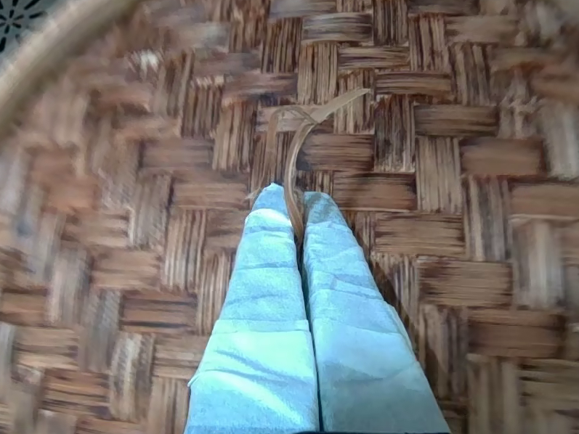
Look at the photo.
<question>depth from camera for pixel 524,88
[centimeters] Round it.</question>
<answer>18 cm.</answer>
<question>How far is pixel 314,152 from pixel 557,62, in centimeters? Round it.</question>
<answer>9 cm.</answer>
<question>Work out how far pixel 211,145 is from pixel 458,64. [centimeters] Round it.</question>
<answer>10 cm.</answer>
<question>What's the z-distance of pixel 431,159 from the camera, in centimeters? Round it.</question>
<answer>17 cm.</answer>
